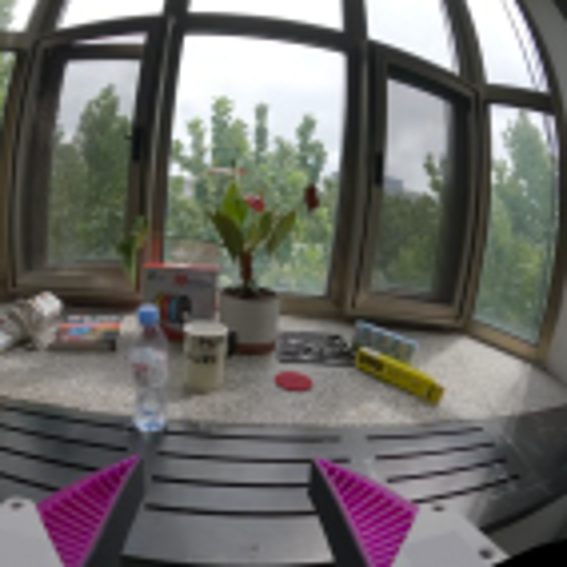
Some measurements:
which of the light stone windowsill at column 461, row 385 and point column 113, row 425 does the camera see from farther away the light stone windowsill at column 461, row 385
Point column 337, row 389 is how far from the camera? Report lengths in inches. 30.8 inches
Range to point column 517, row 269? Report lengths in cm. 123.9 centimetres
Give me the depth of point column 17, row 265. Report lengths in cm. 104.8 centimetres
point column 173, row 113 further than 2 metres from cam no
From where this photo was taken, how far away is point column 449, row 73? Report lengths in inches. 44.4 inches
